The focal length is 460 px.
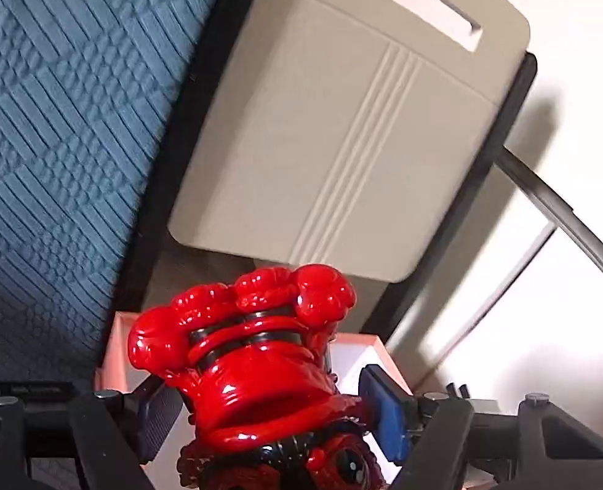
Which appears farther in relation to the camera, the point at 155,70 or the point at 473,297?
the point at 473,297

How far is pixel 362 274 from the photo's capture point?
1.685 ft

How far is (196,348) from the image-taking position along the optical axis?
0.114 m

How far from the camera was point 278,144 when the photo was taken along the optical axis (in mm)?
390

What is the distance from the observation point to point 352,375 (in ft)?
1.847

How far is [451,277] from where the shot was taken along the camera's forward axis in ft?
2.134

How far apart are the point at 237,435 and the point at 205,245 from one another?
1.078 feet

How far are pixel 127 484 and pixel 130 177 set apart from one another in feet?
1.060

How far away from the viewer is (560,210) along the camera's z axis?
0.529 m

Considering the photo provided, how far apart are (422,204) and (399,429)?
16.17 inches

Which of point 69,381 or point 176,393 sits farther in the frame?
point 69,381

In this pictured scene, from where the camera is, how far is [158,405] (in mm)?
114

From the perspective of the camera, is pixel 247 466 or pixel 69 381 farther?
pixel 69 381

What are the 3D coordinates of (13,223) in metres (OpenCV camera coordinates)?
(-0.247, -0.021, 0.343)

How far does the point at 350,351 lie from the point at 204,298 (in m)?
0.440

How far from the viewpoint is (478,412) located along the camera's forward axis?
0.100 meters

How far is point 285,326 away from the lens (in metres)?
0.118

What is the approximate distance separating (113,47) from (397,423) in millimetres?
316

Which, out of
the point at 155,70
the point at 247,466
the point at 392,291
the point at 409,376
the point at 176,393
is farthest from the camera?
the point at 409,376

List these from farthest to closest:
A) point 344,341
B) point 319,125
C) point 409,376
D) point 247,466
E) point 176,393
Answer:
point 409,376 > point 344,341 > point 319,125 > point 176,393 > point 247,466

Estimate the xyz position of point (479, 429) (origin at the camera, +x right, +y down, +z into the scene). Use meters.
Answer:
(0.040, 0.041, 0.092)

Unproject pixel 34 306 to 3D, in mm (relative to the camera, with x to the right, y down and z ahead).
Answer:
(-256, 57, 388)

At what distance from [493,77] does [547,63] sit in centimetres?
24.4
